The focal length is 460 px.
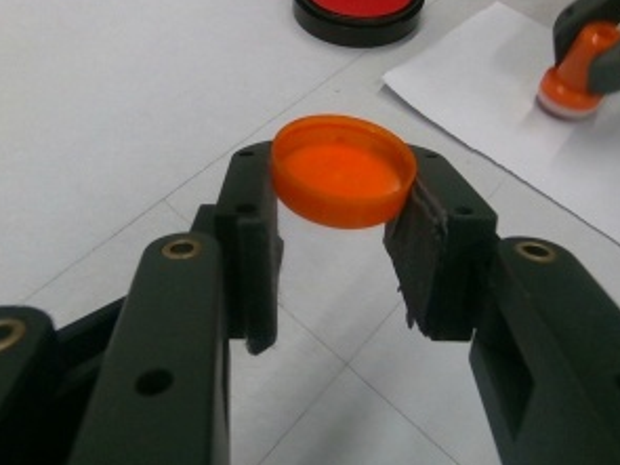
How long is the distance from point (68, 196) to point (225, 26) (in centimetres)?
12.3

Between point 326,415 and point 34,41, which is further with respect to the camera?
point 34,41

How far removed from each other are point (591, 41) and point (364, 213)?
0.538 ft

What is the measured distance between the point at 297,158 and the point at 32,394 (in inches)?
2.15

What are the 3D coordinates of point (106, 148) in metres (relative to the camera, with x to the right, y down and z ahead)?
(-0.085, -0.035, 0.188)

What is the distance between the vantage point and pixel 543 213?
6.97 inches

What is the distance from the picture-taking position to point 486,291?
0.071 m

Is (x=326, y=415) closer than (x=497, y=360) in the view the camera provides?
No

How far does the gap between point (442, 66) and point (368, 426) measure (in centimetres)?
16.9

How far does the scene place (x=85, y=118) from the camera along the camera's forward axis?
19.6 cm

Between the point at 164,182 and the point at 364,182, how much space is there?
120mm

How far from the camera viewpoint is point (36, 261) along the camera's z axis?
0.520 feet

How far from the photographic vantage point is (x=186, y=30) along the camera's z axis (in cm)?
23.3

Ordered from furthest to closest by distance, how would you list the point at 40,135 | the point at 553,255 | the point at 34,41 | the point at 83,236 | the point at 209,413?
1. the point at 34,41
2. the point at 40,135
3. the point at 83,236
4. the point at 553,255
5. the point at 209,413

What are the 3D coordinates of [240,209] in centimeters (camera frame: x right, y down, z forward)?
(-1.1, -0.4, 7.5)

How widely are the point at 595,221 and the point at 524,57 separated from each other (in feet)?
0.325

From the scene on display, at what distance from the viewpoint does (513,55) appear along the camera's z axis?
22.8cm

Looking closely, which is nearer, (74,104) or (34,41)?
(74,104)

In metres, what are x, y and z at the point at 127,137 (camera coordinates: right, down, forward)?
(-0.078, -0.040, 0.191)

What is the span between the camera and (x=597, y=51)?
7.12 inches

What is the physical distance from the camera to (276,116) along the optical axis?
0.201 metres

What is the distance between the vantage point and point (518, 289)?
2.41 inches

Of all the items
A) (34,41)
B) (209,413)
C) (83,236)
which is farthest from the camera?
(34,41)
